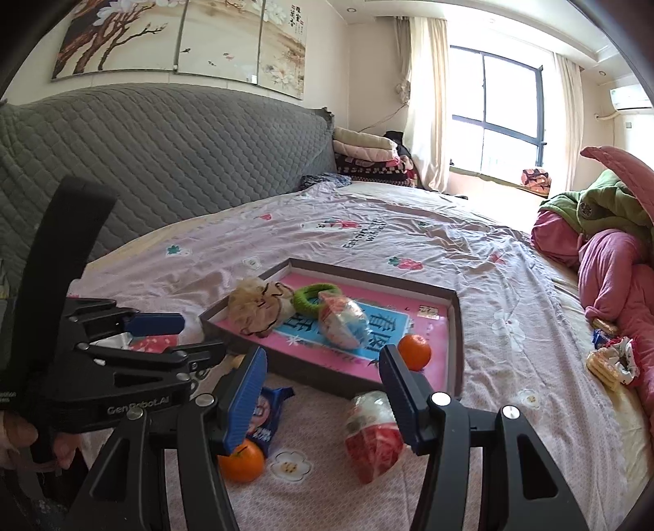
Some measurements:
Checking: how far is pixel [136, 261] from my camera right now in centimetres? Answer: 46.5
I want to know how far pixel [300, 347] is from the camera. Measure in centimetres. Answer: 28.8
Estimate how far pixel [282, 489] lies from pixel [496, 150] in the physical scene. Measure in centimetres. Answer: 383.9
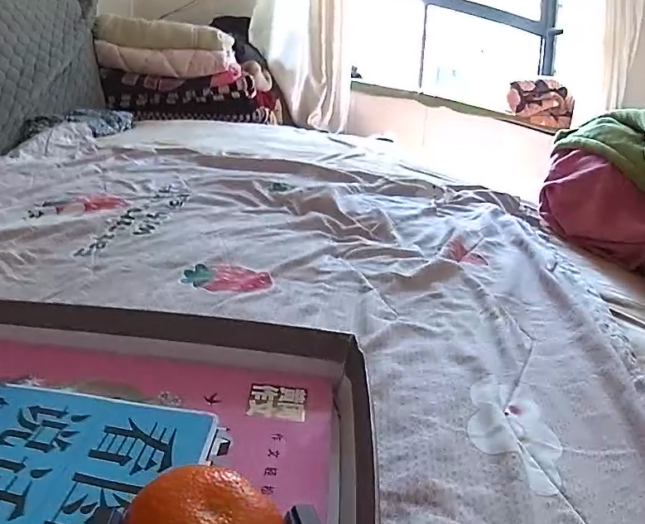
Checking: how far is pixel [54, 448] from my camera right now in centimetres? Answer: 20.0
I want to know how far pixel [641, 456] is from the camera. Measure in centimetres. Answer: 26.5
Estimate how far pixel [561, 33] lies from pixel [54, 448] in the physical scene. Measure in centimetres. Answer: 384.3
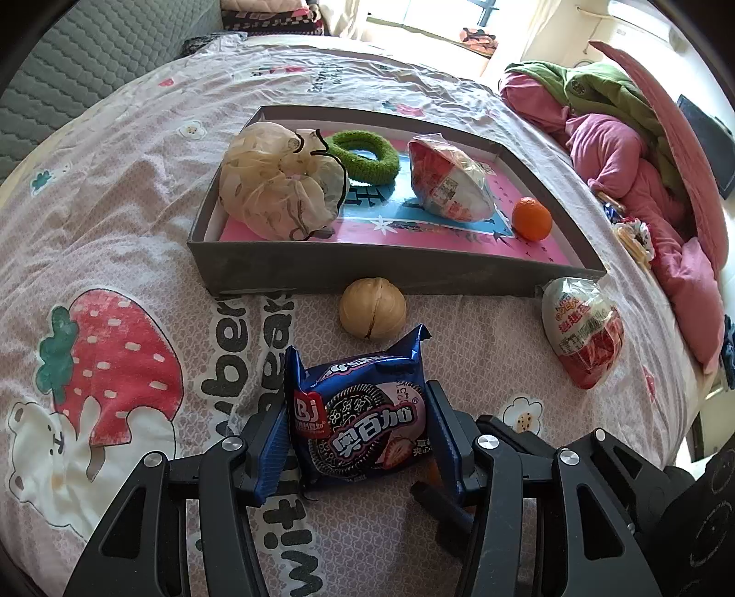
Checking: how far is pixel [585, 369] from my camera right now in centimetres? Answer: 13.9
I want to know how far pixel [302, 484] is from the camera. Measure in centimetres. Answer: 10.4
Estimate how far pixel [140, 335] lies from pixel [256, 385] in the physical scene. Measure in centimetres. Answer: 6.6
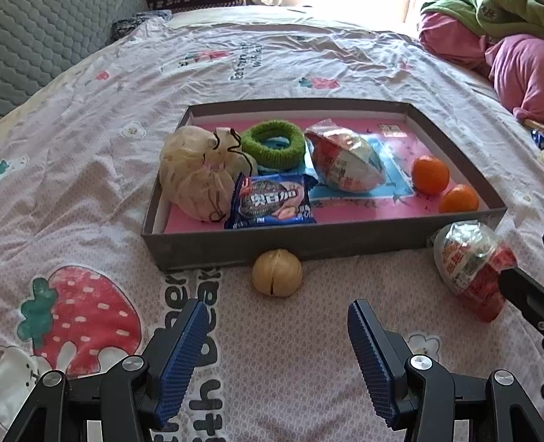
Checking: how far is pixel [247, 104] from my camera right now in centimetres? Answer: 35.5
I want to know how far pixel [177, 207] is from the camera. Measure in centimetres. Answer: 24.0
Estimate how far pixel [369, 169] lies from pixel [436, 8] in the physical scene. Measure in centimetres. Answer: 102.8
